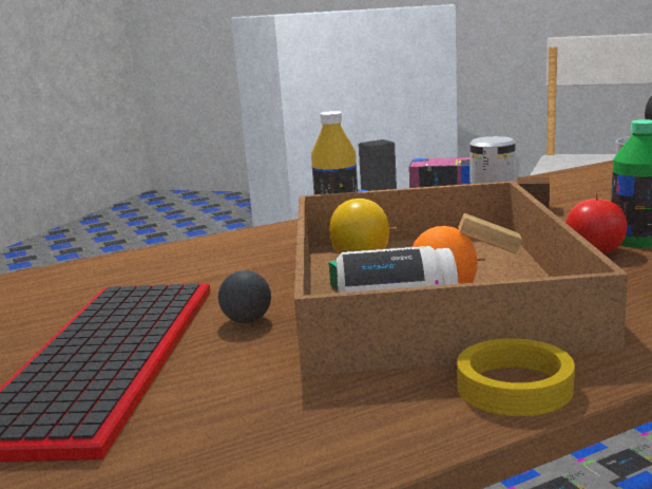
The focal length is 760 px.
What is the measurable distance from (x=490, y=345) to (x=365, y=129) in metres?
1.911

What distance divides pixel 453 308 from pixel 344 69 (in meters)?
1.865

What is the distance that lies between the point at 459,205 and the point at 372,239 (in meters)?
0.176

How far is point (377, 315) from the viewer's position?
0.677 m

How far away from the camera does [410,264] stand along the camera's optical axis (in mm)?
730

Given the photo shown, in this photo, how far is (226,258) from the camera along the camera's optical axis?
41.50 inches

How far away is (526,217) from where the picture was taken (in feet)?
3.180

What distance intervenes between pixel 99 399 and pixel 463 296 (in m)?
0.325

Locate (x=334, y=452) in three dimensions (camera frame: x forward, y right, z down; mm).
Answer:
(567, 7, 156)

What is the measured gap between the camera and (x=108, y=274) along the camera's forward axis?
1023mm

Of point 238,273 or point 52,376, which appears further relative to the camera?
point 238,273

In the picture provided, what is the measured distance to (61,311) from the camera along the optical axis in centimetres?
90.1

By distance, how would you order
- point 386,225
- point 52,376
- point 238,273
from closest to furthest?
point 52,376, point 238,273, point 386,225

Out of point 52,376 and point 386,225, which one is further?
point 386,225

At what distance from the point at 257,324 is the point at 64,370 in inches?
7.99

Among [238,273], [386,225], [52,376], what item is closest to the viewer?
[52,376]

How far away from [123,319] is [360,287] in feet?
0.882

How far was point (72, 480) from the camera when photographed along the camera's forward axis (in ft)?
1.837

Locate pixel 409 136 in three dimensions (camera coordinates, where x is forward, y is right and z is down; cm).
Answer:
(260.1, 28.7, -36.7)

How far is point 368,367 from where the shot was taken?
69.2 cm

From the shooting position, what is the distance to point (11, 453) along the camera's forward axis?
1.922ft

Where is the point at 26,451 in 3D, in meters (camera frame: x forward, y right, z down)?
(0.584, -0.227, 0.157)

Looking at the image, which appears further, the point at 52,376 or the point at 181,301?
the point at 181,301
